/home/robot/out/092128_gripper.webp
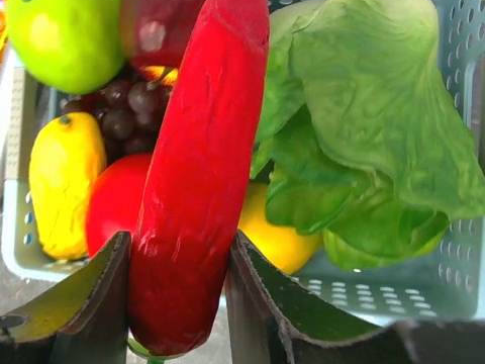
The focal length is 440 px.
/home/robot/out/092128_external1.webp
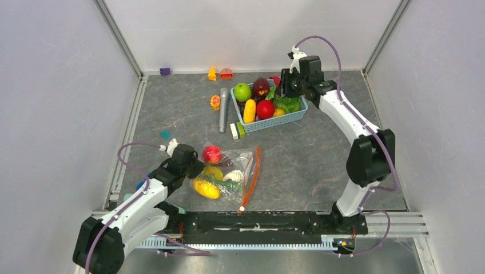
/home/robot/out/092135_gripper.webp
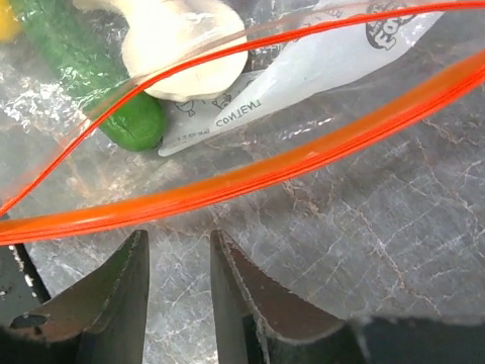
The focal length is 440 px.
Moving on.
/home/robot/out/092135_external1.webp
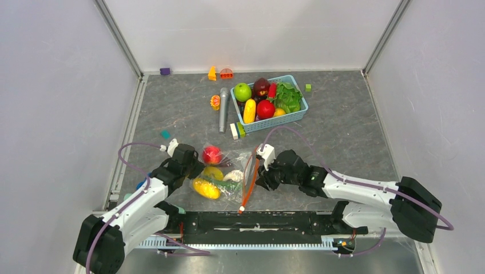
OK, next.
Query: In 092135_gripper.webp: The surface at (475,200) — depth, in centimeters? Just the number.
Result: 20.9
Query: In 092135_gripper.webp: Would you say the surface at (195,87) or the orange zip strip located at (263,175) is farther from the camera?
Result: surface at (195,87)
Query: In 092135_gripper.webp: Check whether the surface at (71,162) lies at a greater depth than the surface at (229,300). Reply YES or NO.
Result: YES
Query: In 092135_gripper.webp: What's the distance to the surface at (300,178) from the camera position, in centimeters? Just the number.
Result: 21.6
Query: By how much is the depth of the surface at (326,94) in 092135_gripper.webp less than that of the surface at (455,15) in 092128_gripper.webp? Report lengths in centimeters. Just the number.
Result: 6.7
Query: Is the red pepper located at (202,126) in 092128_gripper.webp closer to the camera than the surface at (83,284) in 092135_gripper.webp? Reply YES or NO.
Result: NO
